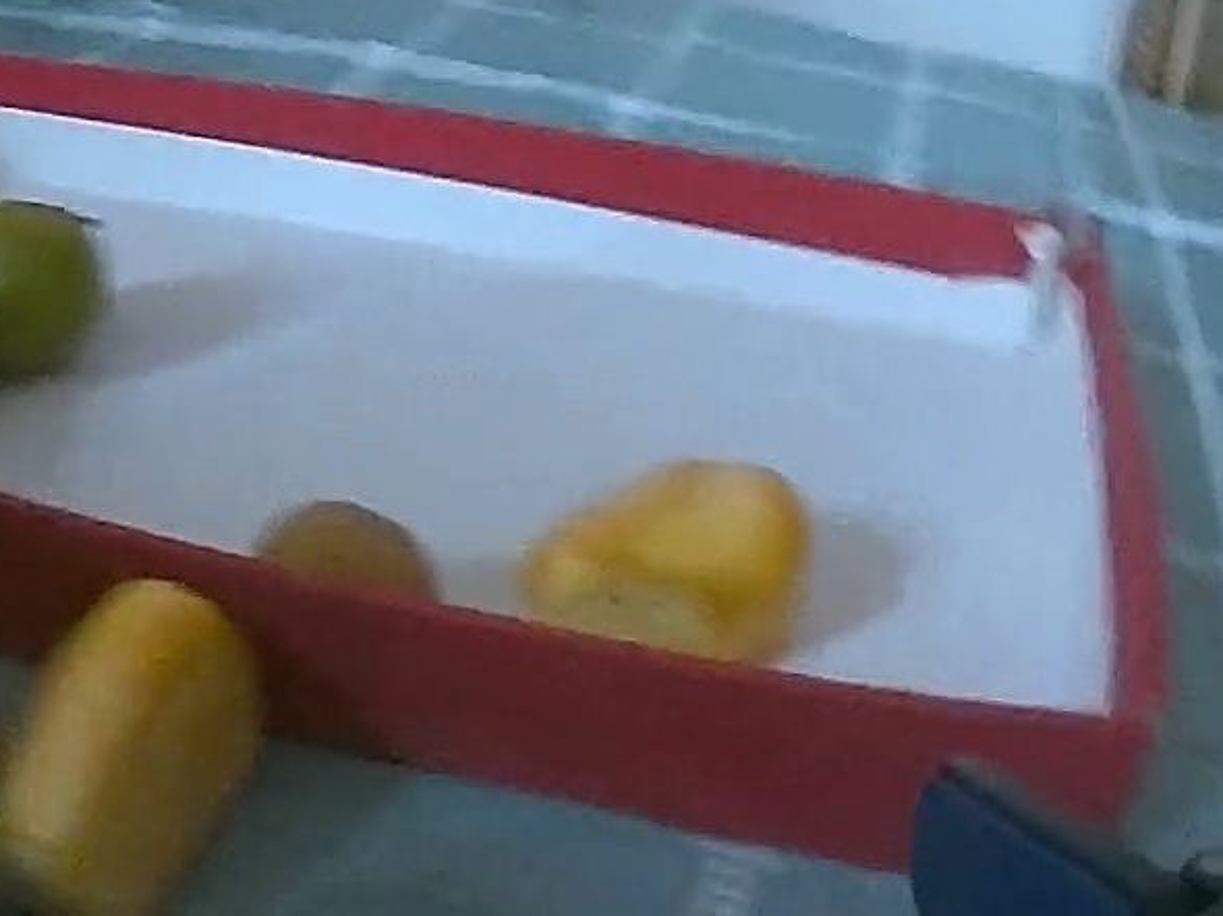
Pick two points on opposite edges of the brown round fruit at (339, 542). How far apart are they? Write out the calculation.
Real span ≈ 2.5 cm
Opposite edges: (269, 528), (429, 560)
Apparent span = √((429 - 269)² + (560 - 528)²) = 163 px
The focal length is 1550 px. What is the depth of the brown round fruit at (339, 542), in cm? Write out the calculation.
Depth = focal length · real span / apparent span = 1550 · 2.5 / 163 = 23.8 cm
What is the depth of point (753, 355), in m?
0.348
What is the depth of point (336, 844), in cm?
21.1
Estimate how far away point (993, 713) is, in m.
0.189
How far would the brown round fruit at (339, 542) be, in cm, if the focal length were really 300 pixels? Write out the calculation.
Depth = focal length · real span / apparent span = 300 · 2.5 / 163 = 4.6 cm
